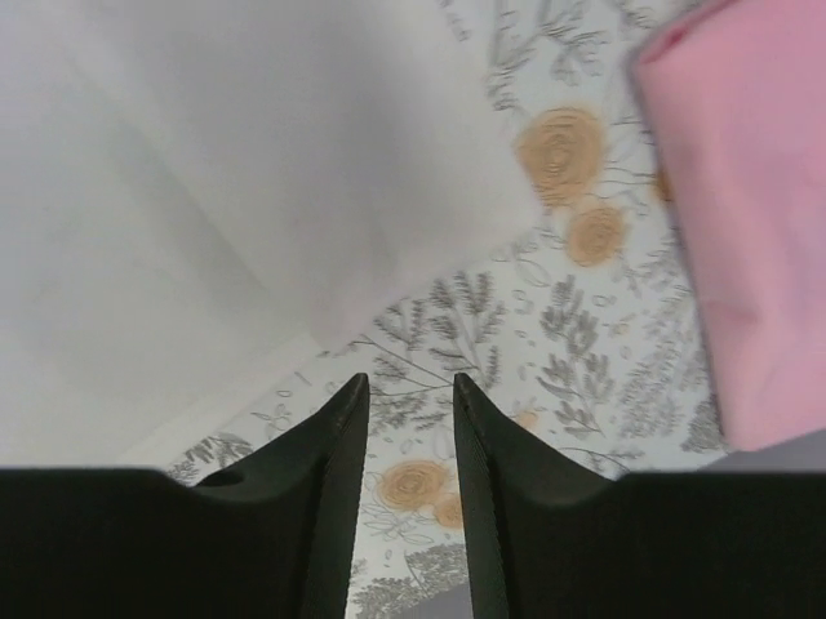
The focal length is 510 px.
Input: The floral fabric sheet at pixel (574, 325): nearer than 6 cm to the end effector's fingertips?
Output: No
Input: Tell me the sideways distance I'd have to cover to line up with the white cloth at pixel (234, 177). Use cm. Leave out the unit. Positive means right.
Output: -6.1
